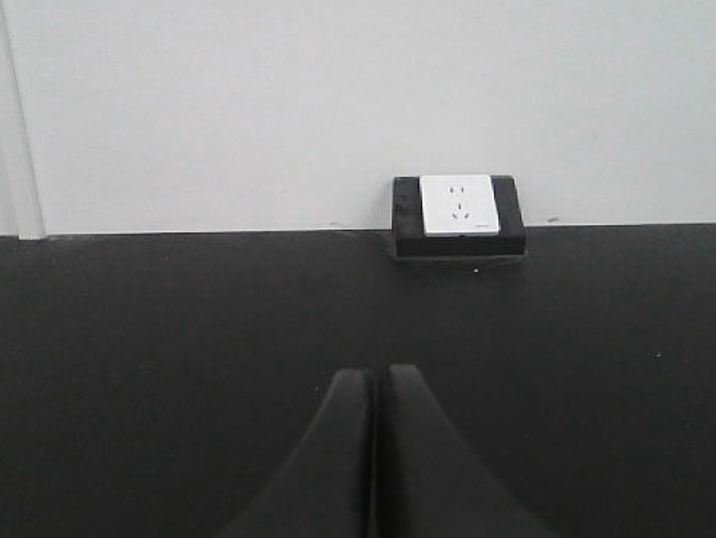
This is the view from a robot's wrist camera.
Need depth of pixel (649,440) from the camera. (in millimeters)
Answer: 508 mm, roughly.
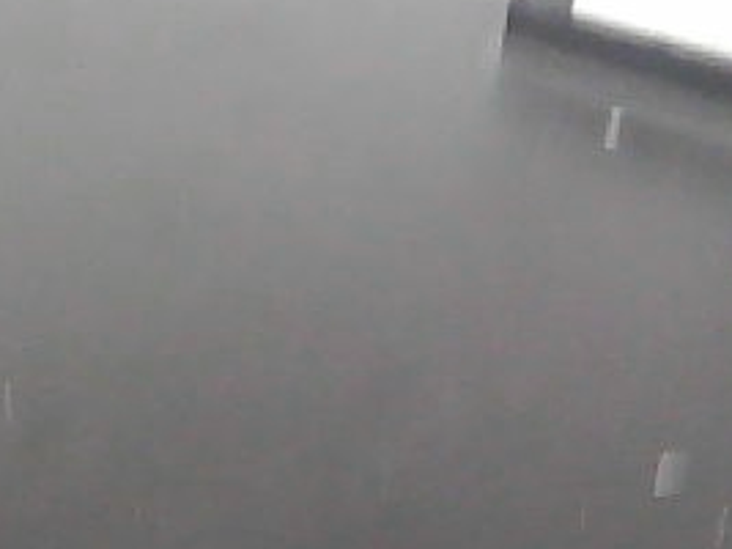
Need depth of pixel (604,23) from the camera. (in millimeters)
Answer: 579 mm, roughly.
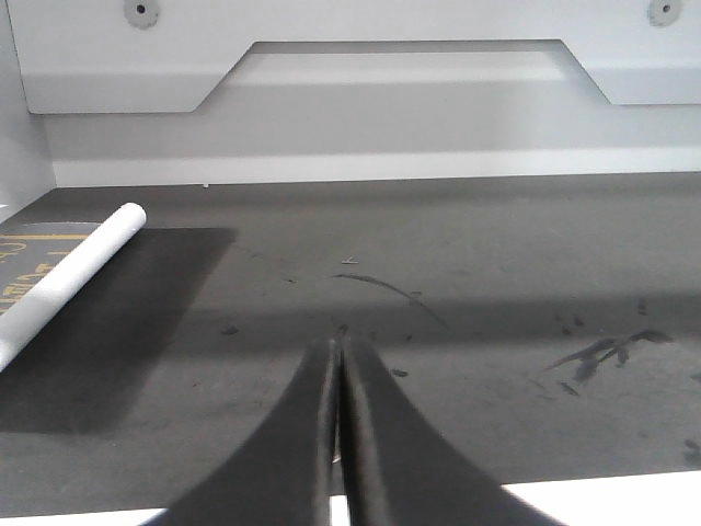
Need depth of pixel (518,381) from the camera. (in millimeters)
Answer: 420 mm, roughly.
